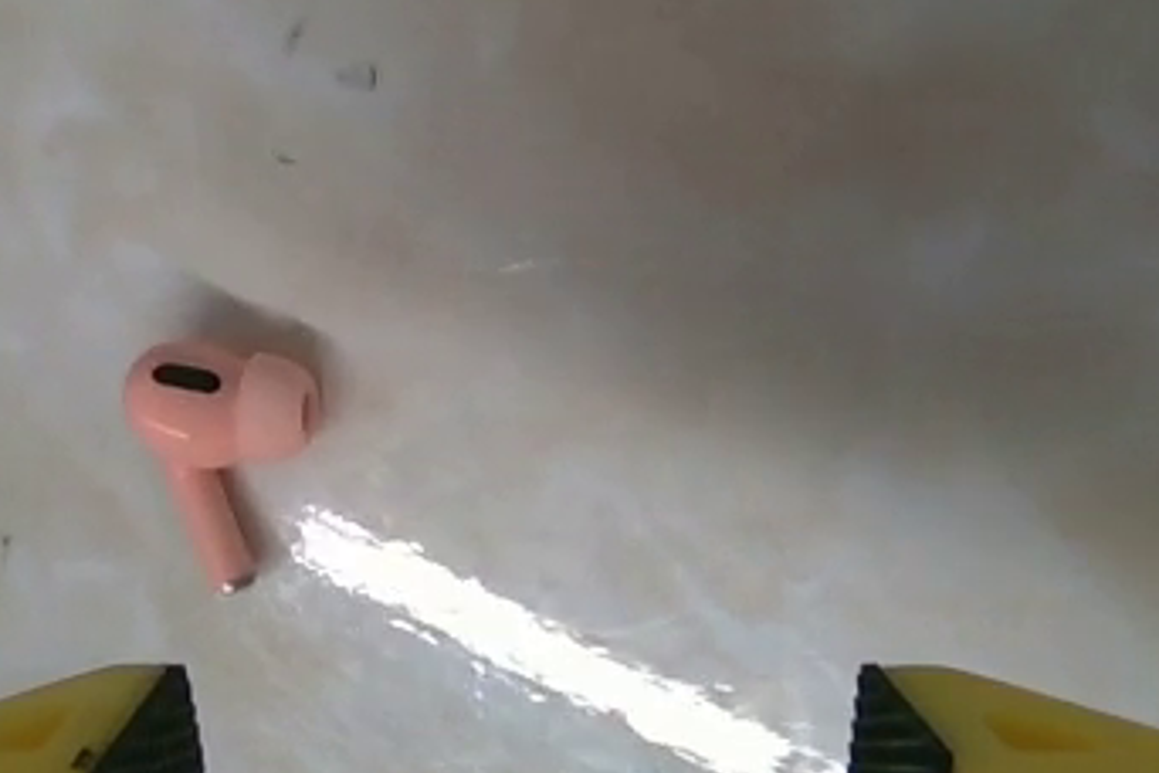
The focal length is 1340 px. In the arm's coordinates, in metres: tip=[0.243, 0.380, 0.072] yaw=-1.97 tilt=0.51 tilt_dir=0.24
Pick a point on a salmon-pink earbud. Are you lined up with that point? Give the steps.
Salmon-pink earbud: pixel (215, 408)
Going straight down, the gripper lands at: (694, 510)
Offset right in the picture ≈ -0.055 m
Offset up in the picture ≈ 0.012 m
Picture right, in the arm's axes = (cos(yaw), sin(yaw)) = (cos(-1.97), sin(-1.97)) = (-0.389, -0.921)
Picture up, in the arm's axes = (-sin(yaw), cos(yaw)) = (0.921, -0.389)
Move = offset right · picture right + offset up · picture up = -0.055 · (-0.389, -0.921) + 0.012 · (0.921, -0.389) = (0.032, 0.046) m
Goal = tip + move = (0.243, 0.380) + (0.032, 0.046) = (0.275, 0.426) m
Length of the move = √(0.032² + 0.046²) = 0.056 m
Lined up (within 0.02 m)? 0.056 ≥ 0.02, so no
